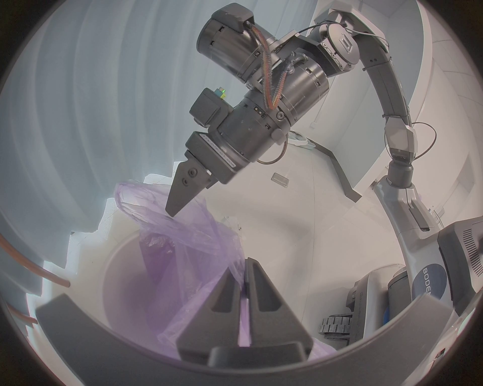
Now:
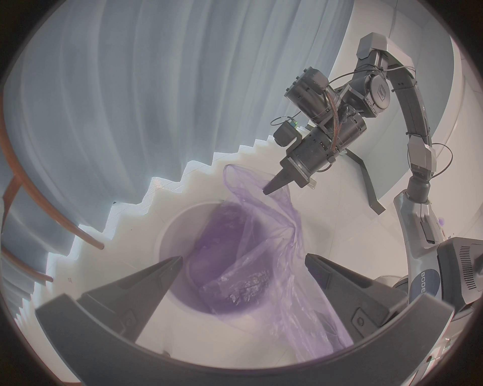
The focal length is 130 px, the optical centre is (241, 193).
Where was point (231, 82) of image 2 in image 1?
[182, 81]
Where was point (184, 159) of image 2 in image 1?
[139, 173]
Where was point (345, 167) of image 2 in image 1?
[315, 160]
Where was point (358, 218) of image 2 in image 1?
[336, 210]
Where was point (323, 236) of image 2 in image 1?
[303, 236]
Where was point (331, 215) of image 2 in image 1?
[308, 212]
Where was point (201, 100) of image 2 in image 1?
[150, 105]
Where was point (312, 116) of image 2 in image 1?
moved
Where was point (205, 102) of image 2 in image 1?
[155, 107]
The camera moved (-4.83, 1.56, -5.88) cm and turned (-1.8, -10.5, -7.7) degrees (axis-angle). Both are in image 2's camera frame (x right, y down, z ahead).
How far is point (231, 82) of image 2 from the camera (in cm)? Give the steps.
Same point in image 1: (182, 81)
Lens distortion: too large to triangulate
Estimated depth ≈ 43.8 cm
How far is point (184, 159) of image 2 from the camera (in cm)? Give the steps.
Same point in image 1: (139, 173)
Lens distortion: too large to triangulate
Estimated depth ≈ 56.5 cm
